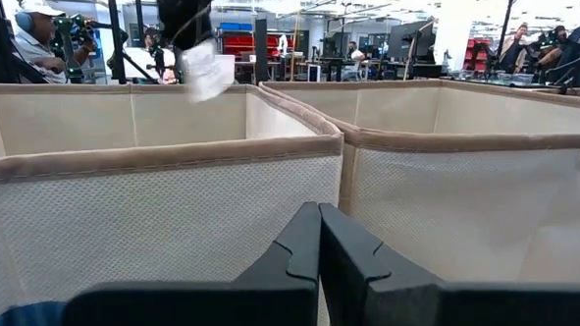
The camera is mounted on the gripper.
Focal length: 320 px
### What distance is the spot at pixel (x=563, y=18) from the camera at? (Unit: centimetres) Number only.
381.0

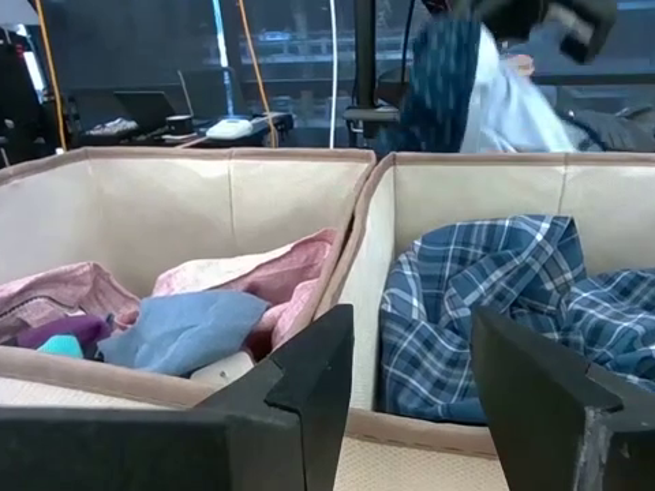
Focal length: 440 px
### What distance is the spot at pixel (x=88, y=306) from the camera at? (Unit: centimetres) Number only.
41.4

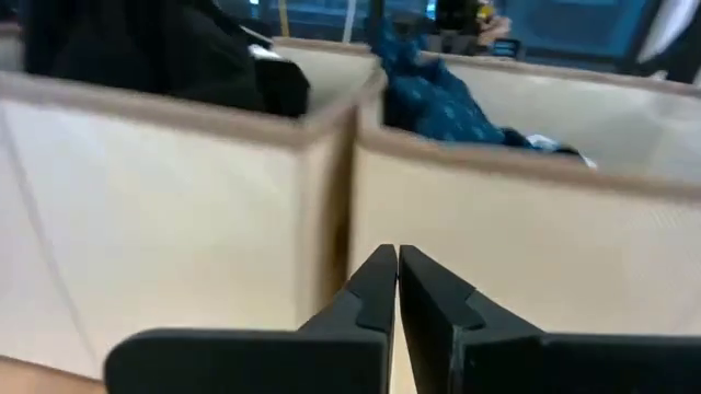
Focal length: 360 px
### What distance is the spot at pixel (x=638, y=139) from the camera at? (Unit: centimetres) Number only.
37.9

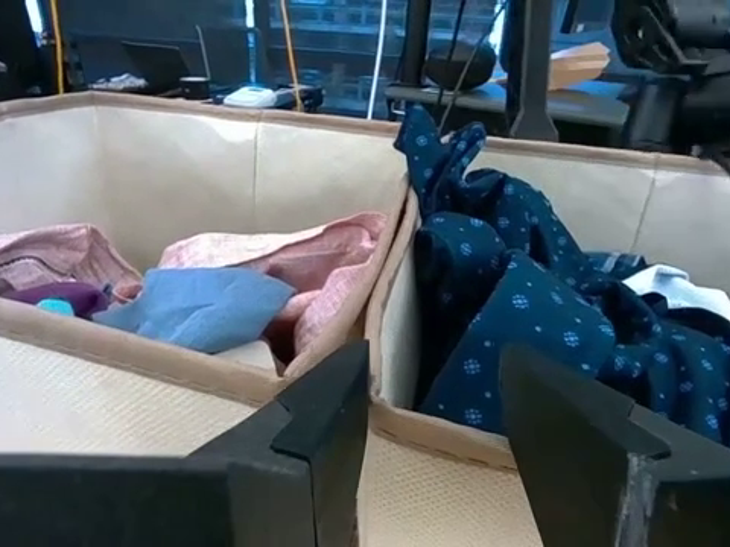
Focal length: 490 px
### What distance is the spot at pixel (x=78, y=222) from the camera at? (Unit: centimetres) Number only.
40.4

